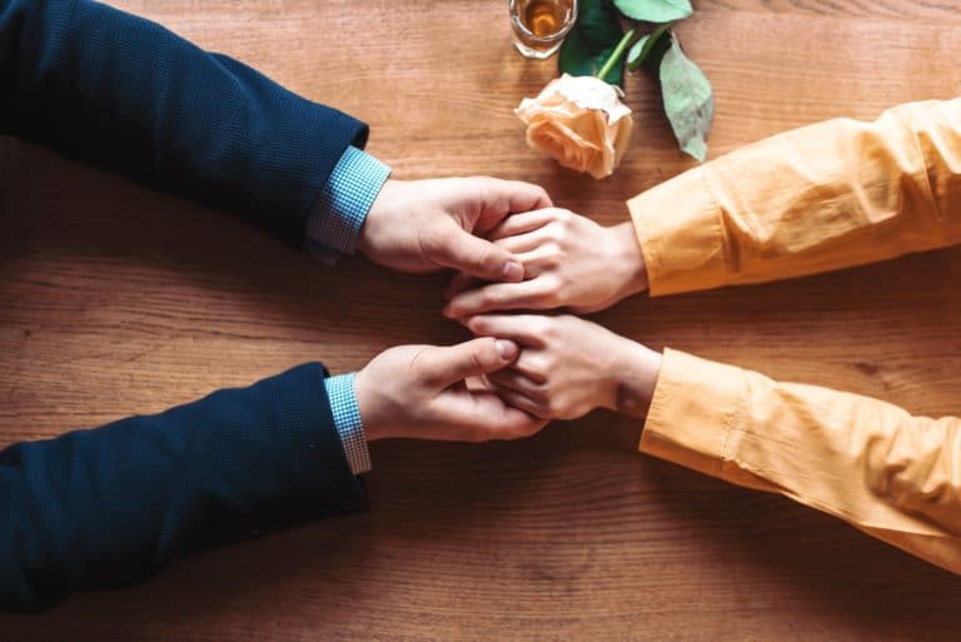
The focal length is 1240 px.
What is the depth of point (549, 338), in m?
1.00
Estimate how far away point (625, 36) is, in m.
1.04
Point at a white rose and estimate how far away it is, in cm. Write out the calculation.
Location: (578, 124)
Opposite edges: (524, 99), (626, 147)
Size in pixels = sqrt((626 - 524)**2 + (147 - 99)**2) = 113 px
Physical size ~ 9.0 cm
Distance from the camera = focal length * physical size / size in pixels = 1240 * 9.0 / 113 = 98.8 cm
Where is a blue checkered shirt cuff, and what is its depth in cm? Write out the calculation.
Location: (344, 204)
Opposite edges: (319, 257), (369, 154)
Size in pixels = sqrt((369 - 319)**2 + (257 - 154)**2) = 114 px
Physical size ~ 9.3 cm
Distance from the camera = focal length * physical size / size in pixels = 1240 * 9.3 / 114 = 101.2 cm
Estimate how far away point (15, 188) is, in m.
1.07
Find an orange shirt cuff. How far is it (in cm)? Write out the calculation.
Location: (680, 234)
Opposite edges: (673, 178), (688, 290)
Size in pixels = sqrt((688 - 673)**2 + (290 - 178)**2) = 113 px
Physical size ~ 9.3 cm
Distance from the camera = focal length * physical size / size in pixels = 1240 * 9.3 / 113 = 102.1 cm
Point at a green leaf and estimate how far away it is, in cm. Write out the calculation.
Location: (686, 100)
Opposite edges: (671, 34), (701, 160)
Size in pixels = sqrt((701 - 671)**2 + (160 - 34)**2) = 130 px
Physical size ~ 10.8 cm
Distance from the camera = focal length * physical size / size in pixels = 1240 * 10.8 / 130 = 103.0 cm
